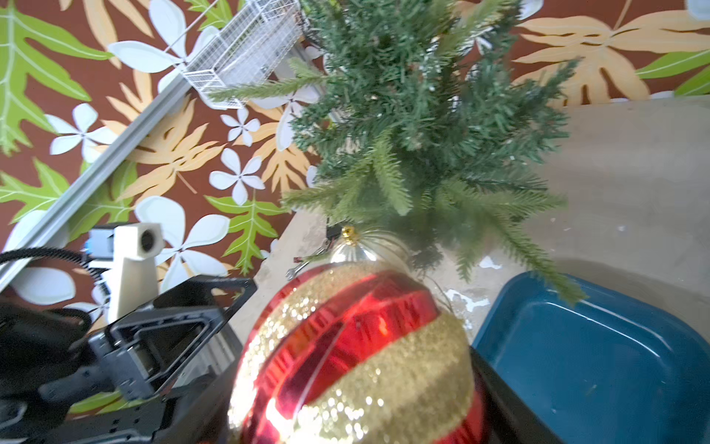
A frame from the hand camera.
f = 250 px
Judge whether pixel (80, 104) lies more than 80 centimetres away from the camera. no
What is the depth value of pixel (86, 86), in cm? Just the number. 47.5
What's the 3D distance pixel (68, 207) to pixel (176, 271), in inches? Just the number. 9.3
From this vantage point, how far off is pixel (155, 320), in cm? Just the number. 20.3
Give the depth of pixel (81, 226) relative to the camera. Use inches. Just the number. 19.8
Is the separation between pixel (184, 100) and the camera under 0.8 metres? yes
